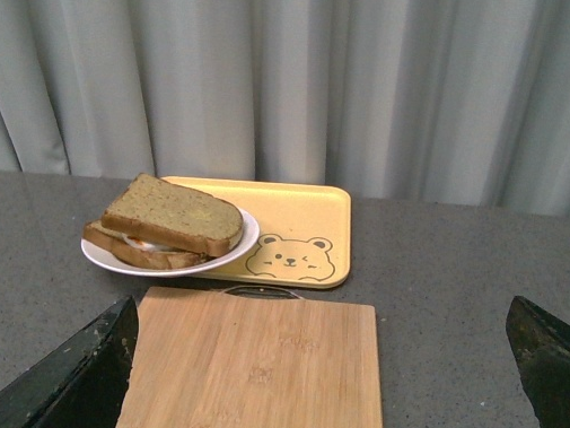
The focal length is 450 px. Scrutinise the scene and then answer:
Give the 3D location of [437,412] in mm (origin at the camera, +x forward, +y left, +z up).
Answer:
(377, -127, -165)

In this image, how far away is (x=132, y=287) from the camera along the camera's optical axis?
50.9 centimetres

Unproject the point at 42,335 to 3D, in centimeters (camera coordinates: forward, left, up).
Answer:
(44.5, 24.4, -12.3)

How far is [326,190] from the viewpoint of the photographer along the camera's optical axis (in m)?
0.694

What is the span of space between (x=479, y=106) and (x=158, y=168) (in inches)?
19.69

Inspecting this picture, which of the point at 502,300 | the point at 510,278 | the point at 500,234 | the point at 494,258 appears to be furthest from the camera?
the point at 500,234

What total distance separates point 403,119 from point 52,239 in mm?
516

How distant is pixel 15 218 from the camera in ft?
2.101

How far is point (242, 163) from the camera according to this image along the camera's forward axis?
2.316ft

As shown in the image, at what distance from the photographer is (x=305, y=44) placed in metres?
0.595

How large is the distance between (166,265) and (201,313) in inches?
2.47

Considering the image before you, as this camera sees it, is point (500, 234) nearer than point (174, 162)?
Yes

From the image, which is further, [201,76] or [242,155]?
[242,155]

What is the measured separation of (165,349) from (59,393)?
0.370 metres

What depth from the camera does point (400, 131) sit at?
2.155ft

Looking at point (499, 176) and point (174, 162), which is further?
point (174, 162)

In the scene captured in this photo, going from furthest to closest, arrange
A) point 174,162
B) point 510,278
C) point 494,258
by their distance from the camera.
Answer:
point 174,162 → point 494,258 → point 510,278

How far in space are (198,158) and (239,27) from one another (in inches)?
8.29

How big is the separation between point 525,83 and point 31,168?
778 mm

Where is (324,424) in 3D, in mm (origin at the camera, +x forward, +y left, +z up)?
(353, -31, -164)

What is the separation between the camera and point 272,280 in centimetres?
51.4

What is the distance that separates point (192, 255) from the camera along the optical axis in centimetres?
47.7

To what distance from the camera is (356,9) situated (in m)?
0.600
